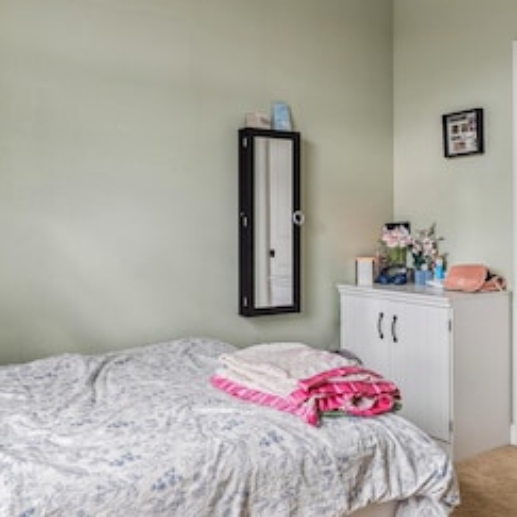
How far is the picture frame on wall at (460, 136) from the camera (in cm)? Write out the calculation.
Edges: (462, 109), (462, 157)
True span ≈ 27.1 cm
Apparent span = 157 - 109 = 48 px
Focal length ≈ 610 px
Distance = focal length * true span / apparent span = 610 * 27.1 / 48 = 344.4 cm
